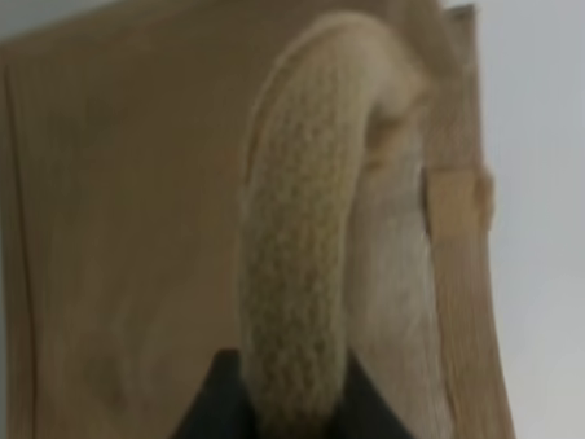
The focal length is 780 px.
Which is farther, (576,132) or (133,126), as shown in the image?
(576,132)

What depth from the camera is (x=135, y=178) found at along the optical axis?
0.43 meters

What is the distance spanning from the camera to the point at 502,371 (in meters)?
0.48

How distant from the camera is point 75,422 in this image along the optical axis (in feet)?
1.41

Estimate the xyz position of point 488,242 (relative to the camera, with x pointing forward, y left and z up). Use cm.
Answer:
(50.3, -12.3, -1.5)

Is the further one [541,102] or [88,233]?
[541,102]

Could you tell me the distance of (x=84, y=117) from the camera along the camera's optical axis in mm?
442

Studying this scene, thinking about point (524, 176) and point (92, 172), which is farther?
point (524, 176)

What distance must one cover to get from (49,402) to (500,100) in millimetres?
339

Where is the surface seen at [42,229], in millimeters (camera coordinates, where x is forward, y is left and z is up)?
(447, 144, -6)

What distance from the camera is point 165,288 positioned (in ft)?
1.38

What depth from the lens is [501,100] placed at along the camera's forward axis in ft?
1.73

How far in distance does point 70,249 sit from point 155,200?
6.0 centimetres

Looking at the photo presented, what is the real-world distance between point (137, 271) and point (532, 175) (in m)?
0.27

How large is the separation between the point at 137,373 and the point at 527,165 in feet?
0.93

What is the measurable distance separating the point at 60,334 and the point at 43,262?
43 mm

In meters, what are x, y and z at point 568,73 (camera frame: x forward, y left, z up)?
(0.542, -0.185, 0.099)

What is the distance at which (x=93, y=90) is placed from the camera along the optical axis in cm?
44.1

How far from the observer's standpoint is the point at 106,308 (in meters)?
0.43

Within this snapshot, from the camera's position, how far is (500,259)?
1.661 feet

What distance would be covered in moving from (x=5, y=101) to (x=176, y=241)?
0.459 feet
